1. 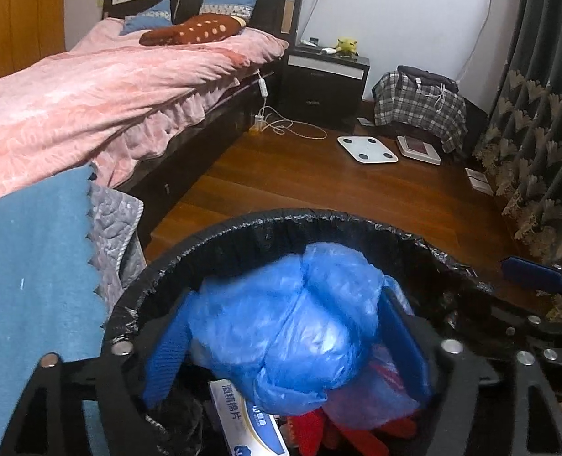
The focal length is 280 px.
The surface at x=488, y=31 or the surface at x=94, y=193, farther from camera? That's the surface at x=488, y=31.
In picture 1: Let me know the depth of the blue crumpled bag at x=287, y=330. I'd say 112 mm.
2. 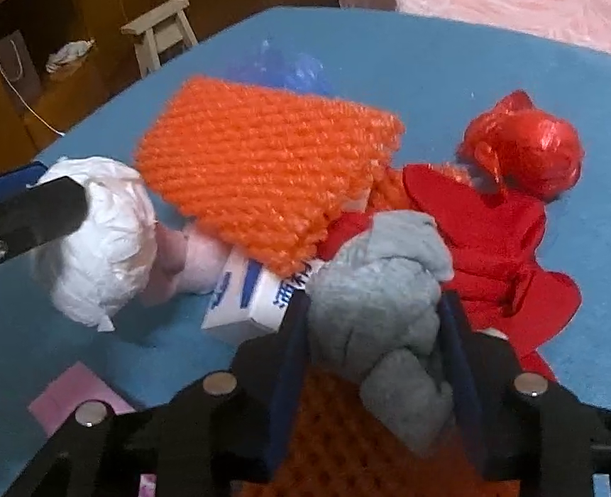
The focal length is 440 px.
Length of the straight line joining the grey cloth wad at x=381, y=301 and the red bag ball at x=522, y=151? That's roughly 133 mm.
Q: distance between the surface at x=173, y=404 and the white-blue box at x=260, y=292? Around 71 mm.
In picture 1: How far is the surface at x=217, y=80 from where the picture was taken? The camera is 1013 mm from the surface at x=217, y=80.
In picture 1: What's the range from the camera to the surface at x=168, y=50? Roughly 960 mm.
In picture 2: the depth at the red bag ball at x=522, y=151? 189 mm, roughly.
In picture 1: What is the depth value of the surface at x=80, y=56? Close to 1050 mm.
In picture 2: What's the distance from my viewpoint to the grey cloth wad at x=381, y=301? Roughly 108 mm from the viewpoint.
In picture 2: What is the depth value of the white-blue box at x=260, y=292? I'd estimate 146 mm.
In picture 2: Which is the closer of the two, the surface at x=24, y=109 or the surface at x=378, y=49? Going with the surface at x=378, y=49.
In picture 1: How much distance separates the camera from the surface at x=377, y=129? Its depth is about 1684 mm.
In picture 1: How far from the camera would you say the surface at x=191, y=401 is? The camera is 185 mm from the surface at x=191, y=401.
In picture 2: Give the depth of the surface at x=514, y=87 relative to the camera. 291 mm, roughly.
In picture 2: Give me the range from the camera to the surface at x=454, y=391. 93 mm or so.
